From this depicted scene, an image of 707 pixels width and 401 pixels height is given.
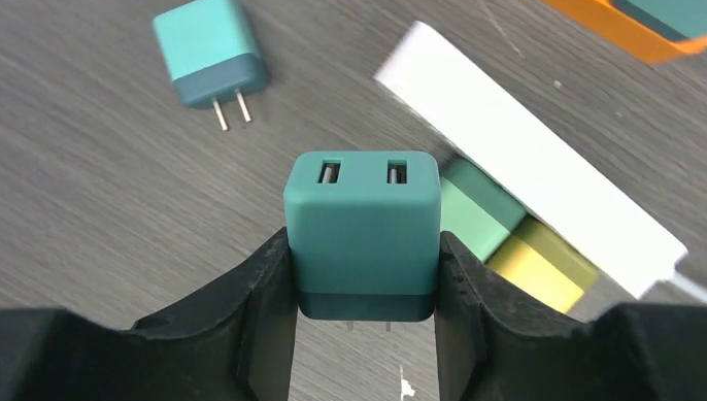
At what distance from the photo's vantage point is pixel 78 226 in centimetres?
25.6

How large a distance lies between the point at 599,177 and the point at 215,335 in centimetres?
17.8

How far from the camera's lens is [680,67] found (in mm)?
223

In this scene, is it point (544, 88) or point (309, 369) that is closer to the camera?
point (544, 88)

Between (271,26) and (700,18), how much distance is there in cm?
19.2

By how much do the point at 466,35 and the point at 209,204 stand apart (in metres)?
0.166

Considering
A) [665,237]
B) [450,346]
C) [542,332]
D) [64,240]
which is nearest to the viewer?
[542,332]

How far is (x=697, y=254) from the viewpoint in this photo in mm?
237

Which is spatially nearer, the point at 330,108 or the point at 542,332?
the point at 542,332

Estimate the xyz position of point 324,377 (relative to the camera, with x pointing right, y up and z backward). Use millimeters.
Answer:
(-17, -103, -262)

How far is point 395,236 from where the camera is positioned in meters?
0.113

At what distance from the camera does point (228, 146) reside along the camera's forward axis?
0.802 feet

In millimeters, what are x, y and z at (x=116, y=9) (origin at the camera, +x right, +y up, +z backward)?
(-126, 102, -237)

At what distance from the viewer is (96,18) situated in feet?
0.782

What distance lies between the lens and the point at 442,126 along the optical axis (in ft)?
0.628

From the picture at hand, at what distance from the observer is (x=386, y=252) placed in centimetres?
11.6

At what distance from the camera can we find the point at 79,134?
24.8 cm

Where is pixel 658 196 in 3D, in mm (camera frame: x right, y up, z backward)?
(165, 2, -234)

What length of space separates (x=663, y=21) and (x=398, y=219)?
159mm

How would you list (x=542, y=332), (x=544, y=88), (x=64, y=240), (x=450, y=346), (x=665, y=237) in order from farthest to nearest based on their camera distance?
(x=64, y=240)
(x=544, y=88)
(x=665, y=237)
(x=450, y=346)
(x=542, y=332)

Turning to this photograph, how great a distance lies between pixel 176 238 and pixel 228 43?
0.113m

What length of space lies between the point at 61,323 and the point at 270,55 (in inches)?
8.48

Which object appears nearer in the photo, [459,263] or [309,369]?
[459,263]
